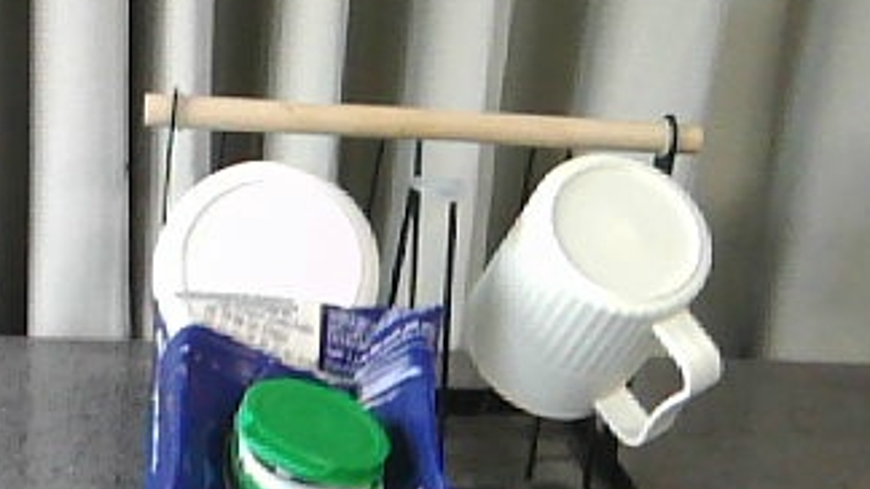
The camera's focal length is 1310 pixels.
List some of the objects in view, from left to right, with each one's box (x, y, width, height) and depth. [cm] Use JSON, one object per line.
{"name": "white mug", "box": [150, 161, 229, 172], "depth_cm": 49.6}
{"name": "white mug", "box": [465, 153, 257, 293], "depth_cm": 51.1}

